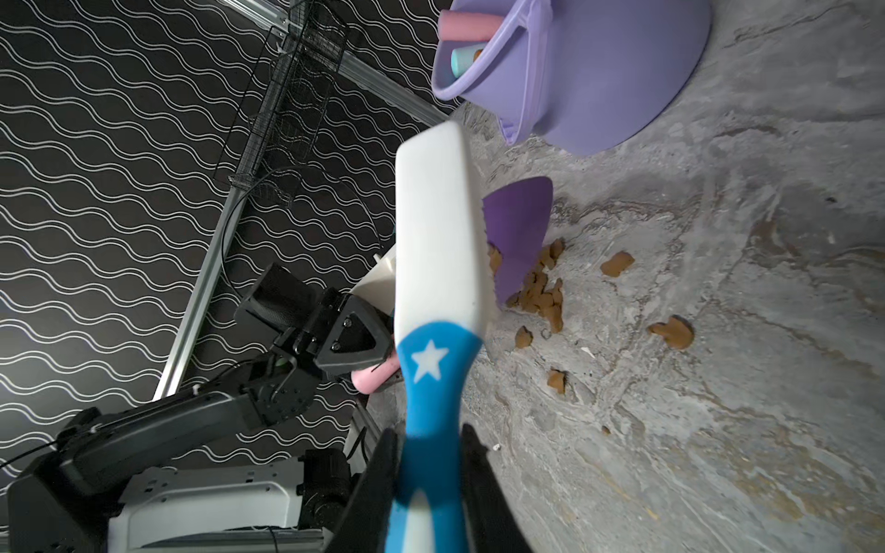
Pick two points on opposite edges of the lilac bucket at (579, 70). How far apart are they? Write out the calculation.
Real span ~ 23.7 cm
Edge pixels: (432, 77), (688, 77)
Span in the image = 688 - 432 = 256 px
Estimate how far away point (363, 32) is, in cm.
68.3
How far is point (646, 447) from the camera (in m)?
0.222
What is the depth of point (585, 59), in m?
0.230
